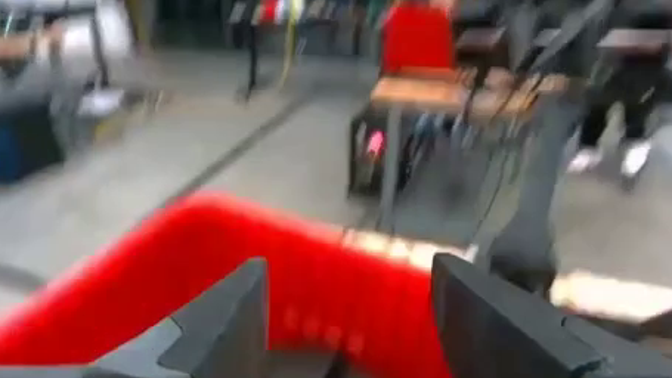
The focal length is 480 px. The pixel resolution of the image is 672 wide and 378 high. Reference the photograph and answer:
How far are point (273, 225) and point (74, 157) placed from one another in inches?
143.78

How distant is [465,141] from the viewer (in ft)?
11.036

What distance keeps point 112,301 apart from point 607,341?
0.586m

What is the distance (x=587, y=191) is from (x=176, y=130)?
3301 mm

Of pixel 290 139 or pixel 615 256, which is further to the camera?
pixel 290 139

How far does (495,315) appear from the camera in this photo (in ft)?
0.253

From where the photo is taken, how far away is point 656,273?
253.0cm

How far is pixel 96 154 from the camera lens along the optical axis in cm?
373.8

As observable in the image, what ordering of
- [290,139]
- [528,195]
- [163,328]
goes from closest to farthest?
1. [163,328]
2. [528,195]
3. [290,139]

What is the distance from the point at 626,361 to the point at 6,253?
304.8cm

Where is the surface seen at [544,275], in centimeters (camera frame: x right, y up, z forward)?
(29.6, -12.4, 69.6)

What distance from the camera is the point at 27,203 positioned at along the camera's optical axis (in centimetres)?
298.0

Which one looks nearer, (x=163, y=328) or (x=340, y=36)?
(x=163, y=328)

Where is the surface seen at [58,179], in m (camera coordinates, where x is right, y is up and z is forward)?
(-1.992, 0.069, 3.308)

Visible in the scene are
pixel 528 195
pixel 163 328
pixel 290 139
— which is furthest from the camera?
pixel 290 139

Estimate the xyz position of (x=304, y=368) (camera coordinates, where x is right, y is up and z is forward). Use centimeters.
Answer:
(-4.0, -22.8, 60.4)

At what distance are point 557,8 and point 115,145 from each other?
401.9 centimetres

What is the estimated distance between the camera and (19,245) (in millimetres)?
2540

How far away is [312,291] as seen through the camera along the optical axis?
0.637 m

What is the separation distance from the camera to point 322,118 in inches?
177.38

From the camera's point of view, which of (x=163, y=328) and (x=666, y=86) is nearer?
(x=163, y=328)

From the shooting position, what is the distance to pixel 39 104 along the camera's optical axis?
10.461ft

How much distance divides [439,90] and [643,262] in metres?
1.524
